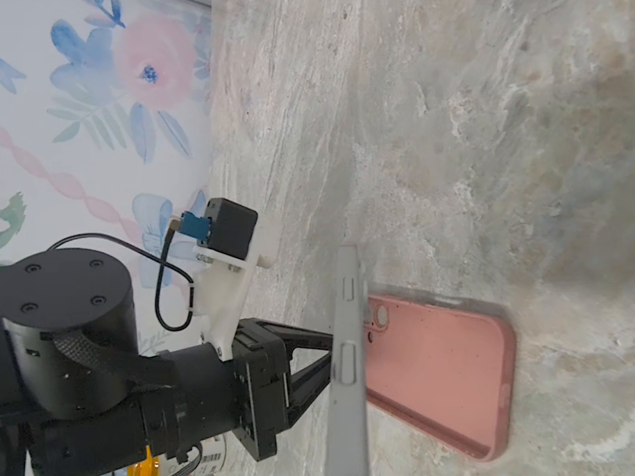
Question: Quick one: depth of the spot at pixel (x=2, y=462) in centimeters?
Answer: about 22.8 cm

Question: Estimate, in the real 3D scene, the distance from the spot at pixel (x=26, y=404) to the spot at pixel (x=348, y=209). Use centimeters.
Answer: about 25.1 cm

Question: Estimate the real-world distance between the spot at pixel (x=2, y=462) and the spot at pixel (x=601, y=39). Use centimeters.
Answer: about 33.6 cm

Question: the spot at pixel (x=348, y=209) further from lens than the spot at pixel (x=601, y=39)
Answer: yes

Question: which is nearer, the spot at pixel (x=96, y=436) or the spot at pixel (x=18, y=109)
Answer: the spot at pixel (x=96, y=436)

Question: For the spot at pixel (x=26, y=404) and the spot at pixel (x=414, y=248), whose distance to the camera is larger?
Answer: the spot at pixel (x=414, y=248)

